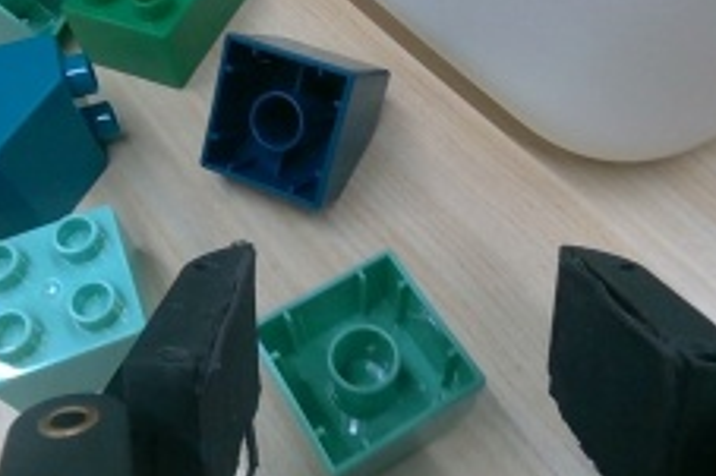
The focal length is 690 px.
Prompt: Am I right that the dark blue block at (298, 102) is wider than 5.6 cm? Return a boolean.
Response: false

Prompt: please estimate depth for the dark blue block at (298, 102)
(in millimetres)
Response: It's 151 mm away.

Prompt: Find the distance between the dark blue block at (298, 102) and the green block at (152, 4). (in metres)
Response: Close to 0.049 m.

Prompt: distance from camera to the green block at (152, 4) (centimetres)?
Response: About 16.7 cm.

